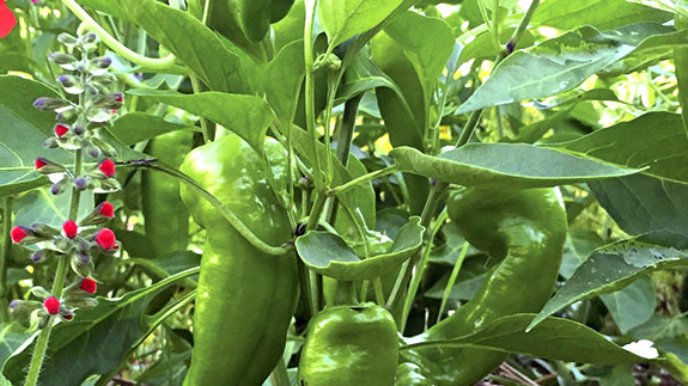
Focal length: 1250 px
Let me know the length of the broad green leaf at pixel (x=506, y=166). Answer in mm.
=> Around 104mm.
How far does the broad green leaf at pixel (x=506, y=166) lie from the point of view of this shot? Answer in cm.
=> Around 53.4cm.
